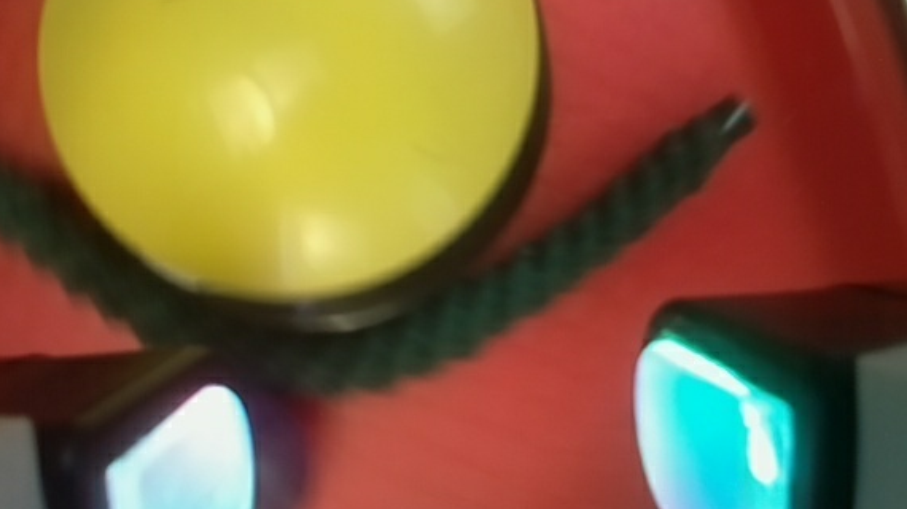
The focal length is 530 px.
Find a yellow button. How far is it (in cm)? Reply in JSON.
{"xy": [288, 42], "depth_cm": 6.5}
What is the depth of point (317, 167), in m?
0.066
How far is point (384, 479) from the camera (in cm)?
10.2
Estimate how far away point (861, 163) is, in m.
0.108
